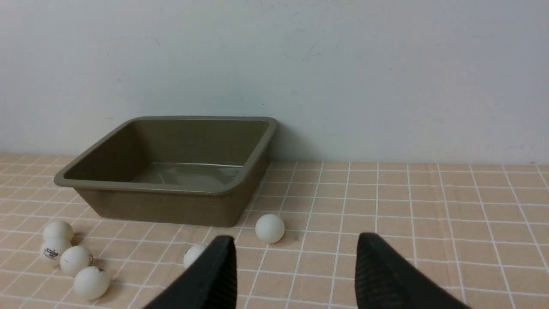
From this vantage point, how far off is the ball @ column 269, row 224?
The camera is 51.4 cm from the ball @ column 269, row 224.
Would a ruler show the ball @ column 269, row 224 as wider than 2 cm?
Yes.
